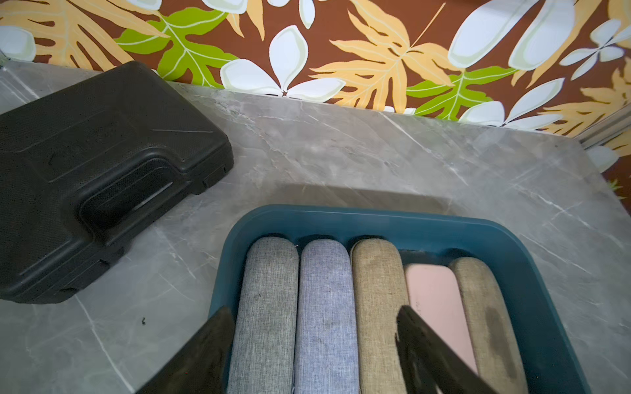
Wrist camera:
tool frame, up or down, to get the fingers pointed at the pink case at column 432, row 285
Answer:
The gripper should go down.
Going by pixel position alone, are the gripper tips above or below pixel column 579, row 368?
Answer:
The gripper tips appear above pixel column 579, row 368 in the frame.
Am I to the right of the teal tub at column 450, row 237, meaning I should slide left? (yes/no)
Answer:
No.
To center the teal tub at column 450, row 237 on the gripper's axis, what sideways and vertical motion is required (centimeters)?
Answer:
The gripper should go 18.2 cm to the right and 9.3 cm down.
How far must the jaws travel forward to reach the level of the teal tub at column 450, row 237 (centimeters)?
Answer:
The teal tub at column 450, row 237: 17.7 cm.
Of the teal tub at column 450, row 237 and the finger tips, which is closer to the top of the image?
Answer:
The teal tub at column 450, row 237 is closer to the top edge than the finger tips.
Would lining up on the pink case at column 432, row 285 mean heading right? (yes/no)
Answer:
Yes.
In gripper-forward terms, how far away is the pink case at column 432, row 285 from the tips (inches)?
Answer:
Close to 5.1 in.
